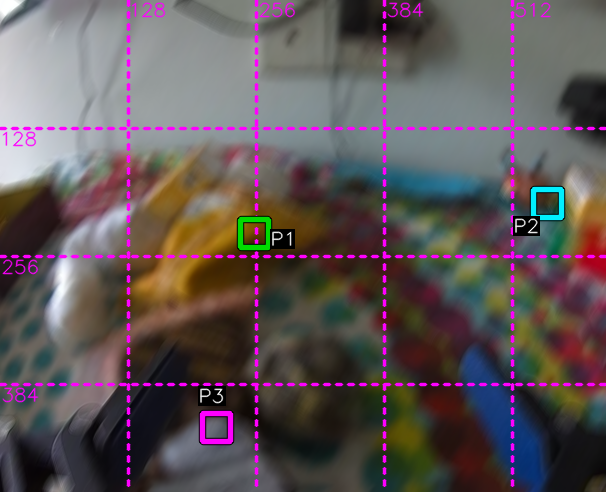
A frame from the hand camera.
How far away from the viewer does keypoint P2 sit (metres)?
0.290
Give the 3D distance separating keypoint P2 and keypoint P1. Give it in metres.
0.299
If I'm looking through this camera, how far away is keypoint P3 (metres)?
0.109
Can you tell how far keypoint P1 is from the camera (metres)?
0.209
